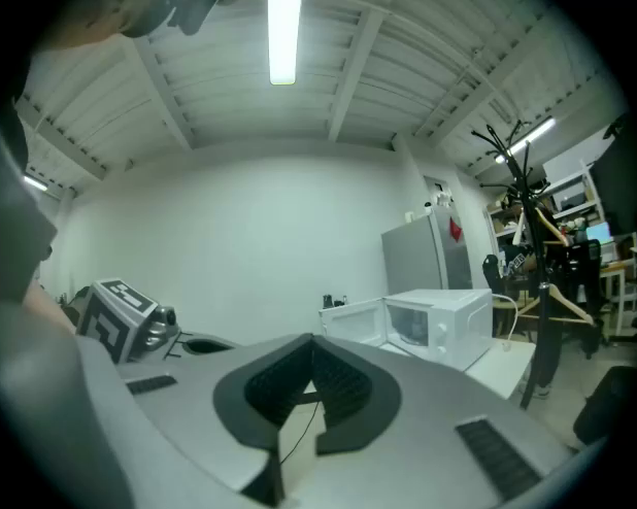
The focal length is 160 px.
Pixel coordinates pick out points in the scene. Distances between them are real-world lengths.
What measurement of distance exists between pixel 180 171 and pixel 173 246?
0.867 m

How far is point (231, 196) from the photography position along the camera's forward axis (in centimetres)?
128.2

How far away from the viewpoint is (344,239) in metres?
1.401

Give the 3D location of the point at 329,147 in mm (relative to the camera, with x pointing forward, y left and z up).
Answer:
(1596, -131, 1235)

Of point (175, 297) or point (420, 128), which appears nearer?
point (175, 297)

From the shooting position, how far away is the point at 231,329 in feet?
3.547

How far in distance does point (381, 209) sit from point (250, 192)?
132.2cm

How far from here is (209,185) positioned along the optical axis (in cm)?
126.1

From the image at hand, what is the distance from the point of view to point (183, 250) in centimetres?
111.2

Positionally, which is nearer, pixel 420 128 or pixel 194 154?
pixel 194 154

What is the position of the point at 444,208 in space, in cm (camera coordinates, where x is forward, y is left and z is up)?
(96.0, -94.3, 34.3)

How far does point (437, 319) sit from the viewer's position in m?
0.413

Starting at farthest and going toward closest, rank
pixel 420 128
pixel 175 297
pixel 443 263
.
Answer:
1. pixel 420 128
2. pixel 175 297
3. pixel 443 263

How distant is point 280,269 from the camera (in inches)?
49.15

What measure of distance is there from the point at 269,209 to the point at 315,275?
2.341ft

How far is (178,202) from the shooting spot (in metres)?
1.173

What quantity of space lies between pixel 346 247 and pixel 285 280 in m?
0.615

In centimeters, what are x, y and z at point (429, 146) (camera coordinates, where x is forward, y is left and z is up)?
(170.9, -160.1, 154.8)

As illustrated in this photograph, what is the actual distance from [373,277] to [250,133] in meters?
2.117

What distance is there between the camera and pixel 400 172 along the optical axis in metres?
1.743

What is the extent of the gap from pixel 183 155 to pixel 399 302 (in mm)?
2449

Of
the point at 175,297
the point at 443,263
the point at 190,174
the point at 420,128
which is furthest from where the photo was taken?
the point at 420,128

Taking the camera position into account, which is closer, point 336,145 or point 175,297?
point 175,297
